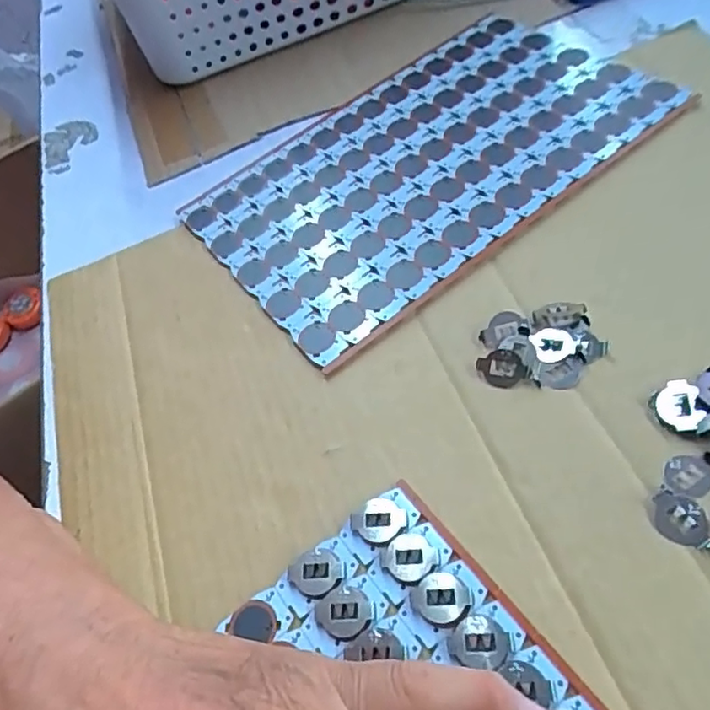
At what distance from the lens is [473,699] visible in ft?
0.582

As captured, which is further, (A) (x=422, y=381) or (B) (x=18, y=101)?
(B) (x=18, y=101)

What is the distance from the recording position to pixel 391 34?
433 mm

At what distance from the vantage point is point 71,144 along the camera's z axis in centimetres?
42.5

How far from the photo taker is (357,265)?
30.4cm

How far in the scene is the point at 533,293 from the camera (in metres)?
0.302

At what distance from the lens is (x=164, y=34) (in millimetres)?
394

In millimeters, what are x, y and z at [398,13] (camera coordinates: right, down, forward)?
(31, -243, 434)

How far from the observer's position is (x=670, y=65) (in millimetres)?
358

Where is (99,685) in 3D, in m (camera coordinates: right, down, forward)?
(-0.077, 0.099, 0.176)

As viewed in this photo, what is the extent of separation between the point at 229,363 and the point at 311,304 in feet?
0.161

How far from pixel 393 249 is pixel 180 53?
8.85 inches

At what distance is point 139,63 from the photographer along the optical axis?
444 millimetres

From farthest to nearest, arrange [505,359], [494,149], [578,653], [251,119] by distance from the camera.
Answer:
1. [251,119]
2. [494,149]
3. [505,359]
4. [578,653]

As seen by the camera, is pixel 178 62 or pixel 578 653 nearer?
pixel 578 653

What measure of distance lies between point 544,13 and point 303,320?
0.965 ft

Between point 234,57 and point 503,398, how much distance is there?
31.9cm

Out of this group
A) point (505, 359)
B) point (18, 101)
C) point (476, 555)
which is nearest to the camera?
point (476, 555)

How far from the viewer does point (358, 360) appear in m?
0.276

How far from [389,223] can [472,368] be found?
0.100 meters

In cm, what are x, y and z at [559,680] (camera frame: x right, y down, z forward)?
(6.5, 10.4, 19.2)

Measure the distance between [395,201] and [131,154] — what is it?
194 mm

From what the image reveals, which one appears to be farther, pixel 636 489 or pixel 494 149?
pixel 494 149
